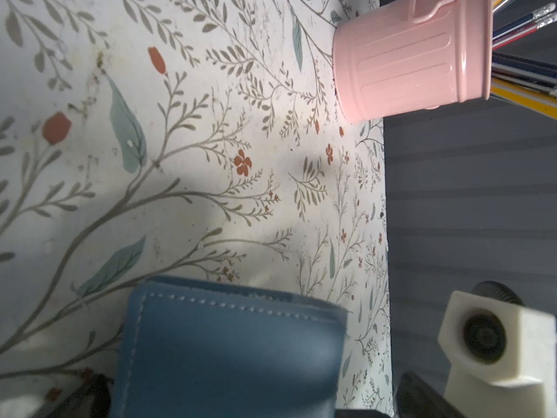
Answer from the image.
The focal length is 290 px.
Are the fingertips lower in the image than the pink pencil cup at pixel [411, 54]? Yes.
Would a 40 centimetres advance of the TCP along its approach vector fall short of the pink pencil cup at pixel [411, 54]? no
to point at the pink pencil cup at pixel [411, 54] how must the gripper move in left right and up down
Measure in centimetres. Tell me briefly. Shift 13.1 centimetres to the right and 9.7 centimetres up.
